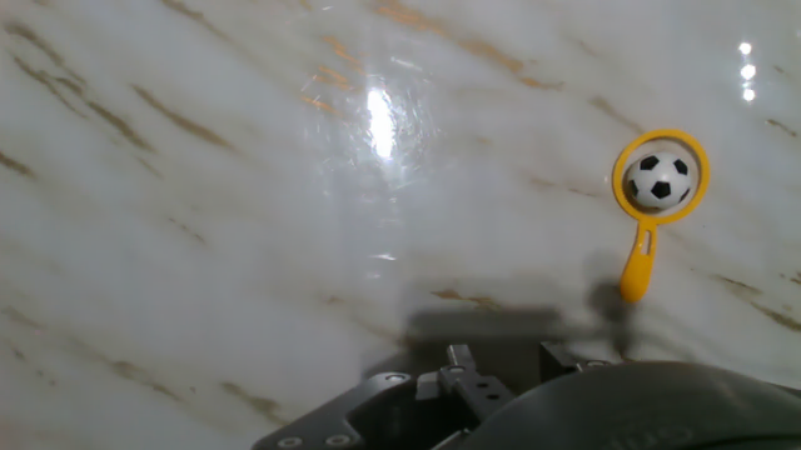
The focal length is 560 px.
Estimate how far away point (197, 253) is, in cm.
35.9
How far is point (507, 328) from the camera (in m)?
0.365
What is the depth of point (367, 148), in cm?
35.9
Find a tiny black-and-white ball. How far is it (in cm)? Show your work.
Location: (660, 183)
Edges: (650, 156), (667, 208)
Size in pixels = sqrt((667 - 650)^2 + (208 - 156)^2) = 55 px
Actual size ≈ 3.2 cm
Depth = focal length * actual size / size in pixels = 560 * 3.2 / 55 = 32.6 cm
